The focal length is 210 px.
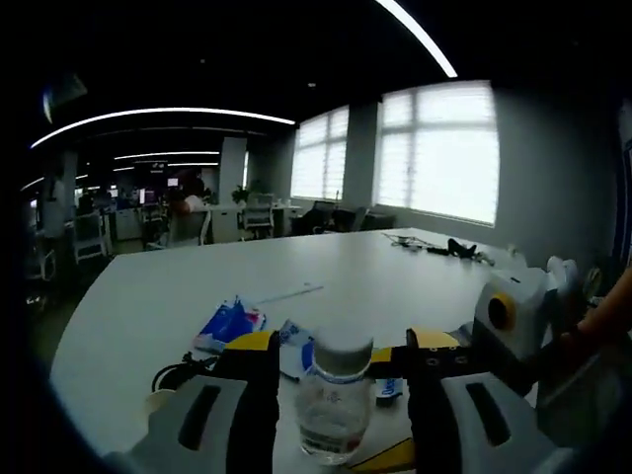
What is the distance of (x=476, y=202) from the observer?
6.282 feet

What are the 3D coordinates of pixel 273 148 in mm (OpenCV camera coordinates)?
(-1749, -2639, 5198)

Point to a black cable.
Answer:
[176,375]

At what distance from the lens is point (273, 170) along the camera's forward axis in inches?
205.43

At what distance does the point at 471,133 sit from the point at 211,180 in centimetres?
650.3

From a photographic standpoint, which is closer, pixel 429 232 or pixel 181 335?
pixel 181 335

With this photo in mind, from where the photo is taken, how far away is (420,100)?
2.193 meters

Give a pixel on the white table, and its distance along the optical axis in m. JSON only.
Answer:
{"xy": [375, 281], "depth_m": 0.624}

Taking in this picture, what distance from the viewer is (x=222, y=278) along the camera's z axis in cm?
53.5

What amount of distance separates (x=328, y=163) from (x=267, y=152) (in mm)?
2803

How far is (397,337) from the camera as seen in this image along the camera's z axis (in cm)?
35.8

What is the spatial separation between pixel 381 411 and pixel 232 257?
28.10 inches

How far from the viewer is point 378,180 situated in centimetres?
290.3

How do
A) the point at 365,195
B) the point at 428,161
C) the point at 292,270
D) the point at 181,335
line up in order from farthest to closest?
the point at 365,195 > the point at 428,161 > the point at 292,270 > the point at 181,335

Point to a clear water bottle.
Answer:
[334,405]

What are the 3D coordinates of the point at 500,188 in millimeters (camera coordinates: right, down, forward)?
(1736, -590, 1655)

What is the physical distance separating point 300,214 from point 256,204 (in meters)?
0.806

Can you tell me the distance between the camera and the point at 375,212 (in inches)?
111.51

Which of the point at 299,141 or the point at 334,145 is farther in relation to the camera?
the point at 299,141

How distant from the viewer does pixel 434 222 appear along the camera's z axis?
2309mm
